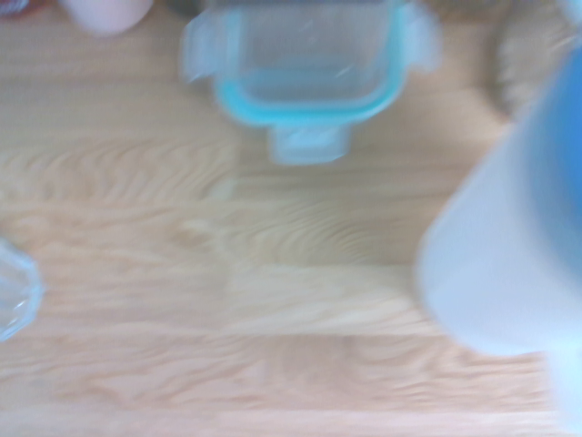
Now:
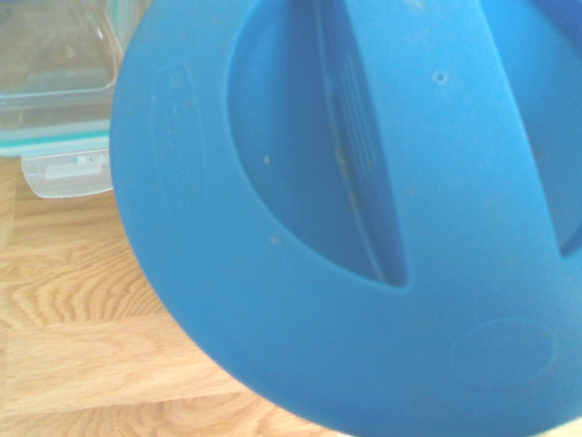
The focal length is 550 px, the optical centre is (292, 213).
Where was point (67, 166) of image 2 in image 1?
[303, 140]
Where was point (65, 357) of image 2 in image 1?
[274, 292]
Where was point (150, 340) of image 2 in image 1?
[341, 287]
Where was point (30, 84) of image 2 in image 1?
[276, 71]
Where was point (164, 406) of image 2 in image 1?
[349, 340]
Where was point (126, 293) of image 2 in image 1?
[323, 246]
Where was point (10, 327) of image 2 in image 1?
[231, 263]
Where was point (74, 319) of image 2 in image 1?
[280, 263]
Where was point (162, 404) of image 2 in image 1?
[347, 338]
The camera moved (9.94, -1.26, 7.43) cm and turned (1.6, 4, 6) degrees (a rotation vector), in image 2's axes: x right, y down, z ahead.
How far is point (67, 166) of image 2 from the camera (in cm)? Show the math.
Match in image 1: (303, 140)
Lens distortion: small
Without the rotation = (303, 140) rotated by (-1.6, -4, -6) degrees = (258, 157)
Parallax in x = 258 − 67 = 191 px
Pixels from centre = 258 − 292 = -34 px
Depth = (focal length × move right − pixels from centre × move ahead) / parallax = (550 × 9.94 − (-34) × 7.43) / 191 = (5467 − (-252.62)) / 191 = 5719.62 / 191 = 29.9 cm
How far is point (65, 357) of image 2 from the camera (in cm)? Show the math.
Match in image 1: (274, 292)
Lens distortion: small
Without the rotation = (274, 292) rotated by (-1.6, -4, -6) degrees = (245, 312)
Parallax in x = 245 − 65 = 180 px
Pixels from centre = 245 − 292 = -47 px
Depth = (focal length × move right − pixels from centre × move ahead) / parallax = (550 × 9.94 − (-47) × 7.43) / 180 = (5467 − (-349.21)) / 180 = 5816.21 / 180 = 32.3 cm
